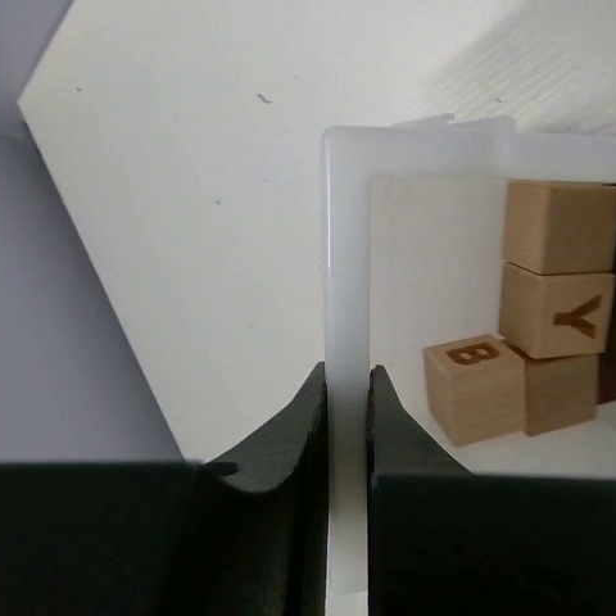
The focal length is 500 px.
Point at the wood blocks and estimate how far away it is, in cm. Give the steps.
Position in the image: (562, 308)
Opposite edges: (501, 309), (608, 318)
Size in pixels = sqrt((608 - 501)**2 + (318 - 309)**2) = 107 px
Real size ~ 4.1 cm
Distance from the camera = focal length * real size / size in pixels = 500 * 4.1 / 107 = 19.2 cm
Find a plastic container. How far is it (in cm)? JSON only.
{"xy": [348, 257], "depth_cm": 10.8}
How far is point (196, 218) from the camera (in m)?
0.366
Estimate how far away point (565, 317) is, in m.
0.190
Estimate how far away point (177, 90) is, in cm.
34.5
